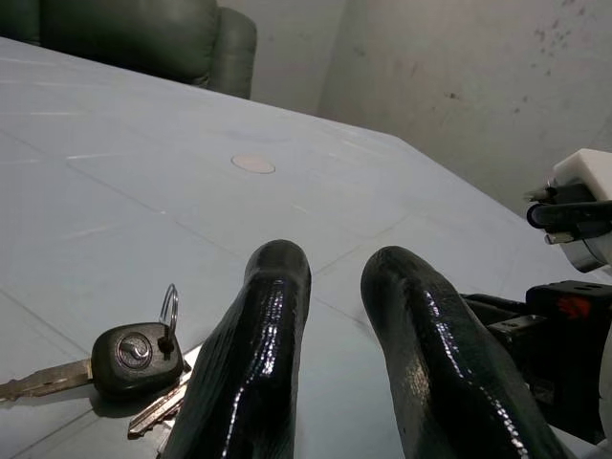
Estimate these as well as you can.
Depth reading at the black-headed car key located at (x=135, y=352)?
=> 15.6 cm
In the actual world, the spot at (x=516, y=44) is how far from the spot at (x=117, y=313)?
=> 93.2 cm
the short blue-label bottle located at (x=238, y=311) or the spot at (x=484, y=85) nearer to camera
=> not visible
